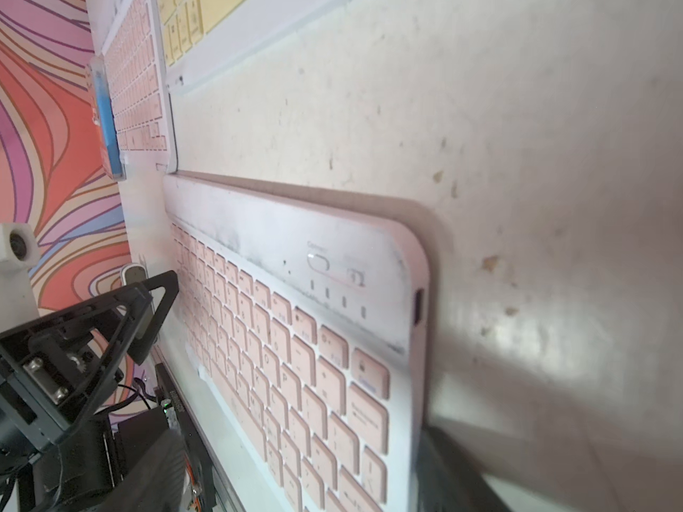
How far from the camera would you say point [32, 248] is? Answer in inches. 9.6 inches
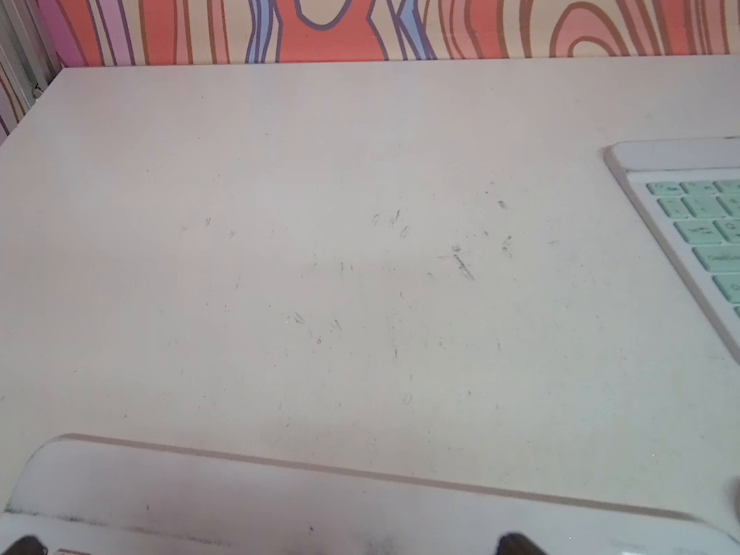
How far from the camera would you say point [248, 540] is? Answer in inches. 5.8 inches
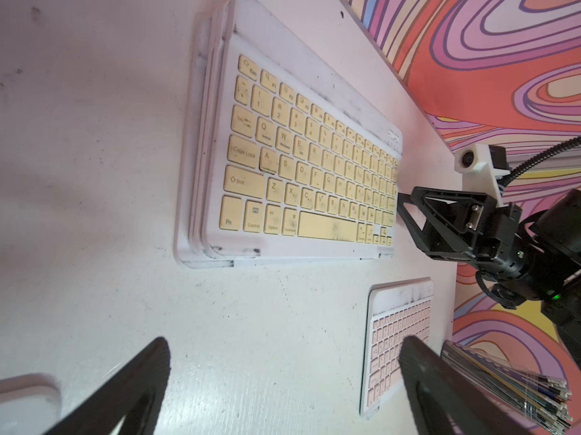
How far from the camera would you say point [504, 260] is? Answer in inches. 10.5 inches
